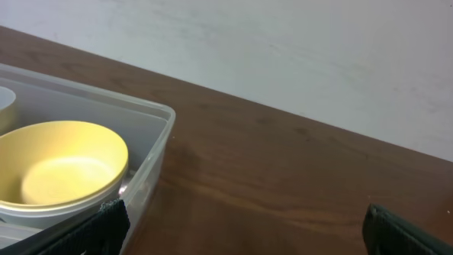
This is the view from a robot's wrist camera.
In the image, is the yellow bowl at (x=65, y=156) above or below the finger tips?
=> above
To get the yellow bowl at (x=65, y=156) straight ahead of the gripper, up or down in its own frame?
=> down
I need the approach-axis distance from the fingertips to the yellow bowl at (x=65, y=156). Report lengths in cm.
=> 16 cm
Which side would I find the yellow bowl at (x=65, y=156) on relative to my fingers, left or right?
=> left
